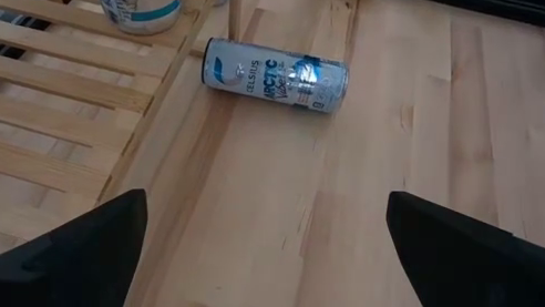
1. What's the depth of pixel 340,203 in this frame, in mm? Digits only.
371
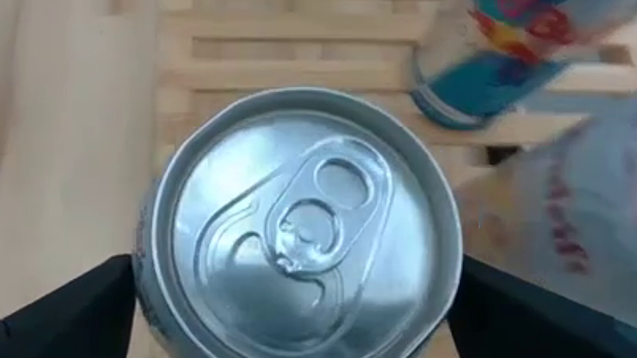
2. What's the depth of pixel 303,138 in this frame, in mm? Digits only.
103
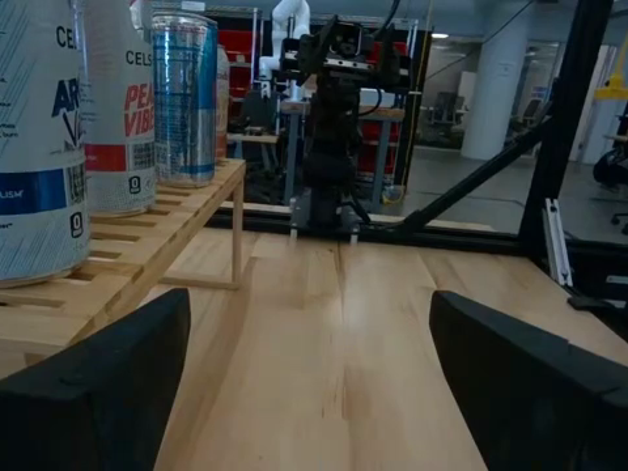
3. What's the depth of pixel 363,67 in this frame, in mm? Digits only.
578
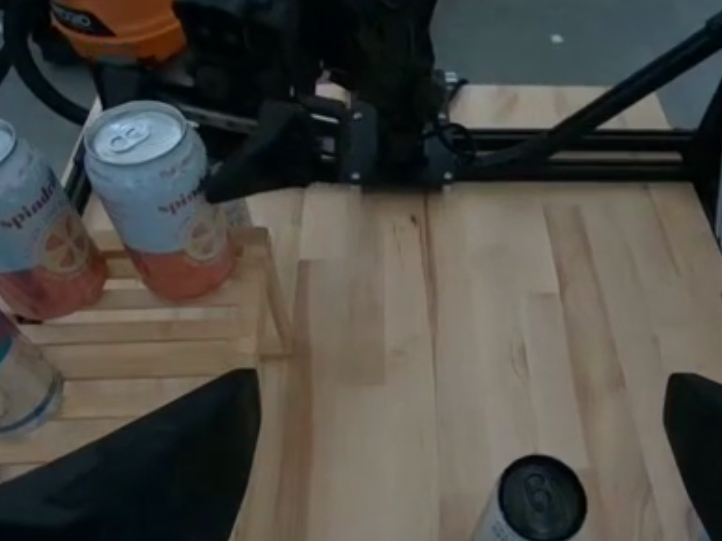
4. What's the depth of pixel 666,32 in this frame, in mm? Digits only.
2419
